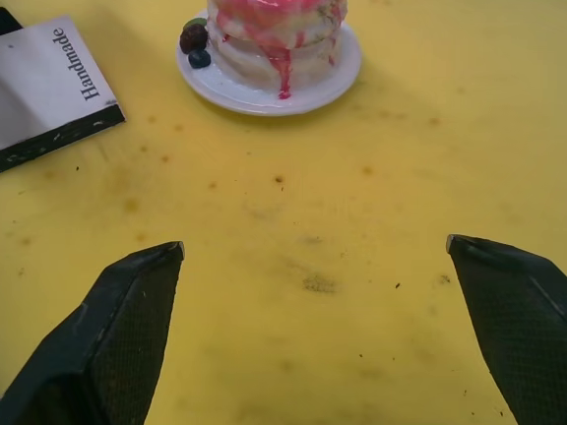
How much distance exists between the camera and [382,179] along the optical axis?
0.709 ft

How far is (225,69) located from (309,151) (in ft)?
0.236

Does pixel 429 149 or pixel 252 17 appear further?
pixel 429 149

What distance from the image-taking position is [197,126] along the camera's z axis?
0.759ft

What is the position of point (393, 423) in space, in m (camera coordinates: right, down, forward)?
(0.044, 0.085, 0.153)

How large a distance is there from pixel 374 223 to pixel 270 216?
0.180 feet

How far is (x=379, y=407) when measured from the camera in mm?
156

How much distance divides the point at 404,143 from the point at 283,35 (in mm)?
94

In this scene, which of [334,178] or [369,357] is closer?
[369,357]

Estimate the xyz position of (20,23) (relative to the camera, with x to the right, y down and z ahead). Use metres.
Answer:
(-0.189, -0.136, 0.271)

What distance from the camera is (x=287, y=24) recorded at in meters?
0.196

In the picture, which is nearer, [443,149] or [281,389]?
[281,389]

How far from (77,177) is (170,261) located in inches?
5.80

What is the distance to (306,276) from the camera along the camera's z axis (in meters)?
0.185

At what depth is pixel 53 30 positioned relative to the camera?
0.239m

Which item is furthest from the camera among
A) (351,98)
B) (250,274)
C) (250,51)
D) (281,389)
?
(351,98)

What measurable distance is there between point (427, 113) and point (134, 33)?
21.2cm

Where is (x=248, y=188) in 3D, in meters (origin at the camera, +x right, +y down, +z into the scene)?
(-0.019, -0.013, 0.210)

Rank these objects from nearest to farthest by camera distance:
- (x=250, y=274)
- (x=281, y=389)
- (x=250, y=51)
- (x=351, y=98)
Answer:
(x=281, y=389)
(x=250, y=274)
(x=250, y=51)
(x=351, y=98)

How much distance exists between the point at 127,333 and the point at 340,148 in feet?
0.593

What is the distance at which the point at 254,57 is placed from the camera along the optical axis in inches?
8.44

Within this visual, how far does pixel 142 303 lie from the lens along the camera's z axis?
7.6 cm

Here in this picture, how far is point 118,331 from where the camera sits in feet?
0.214
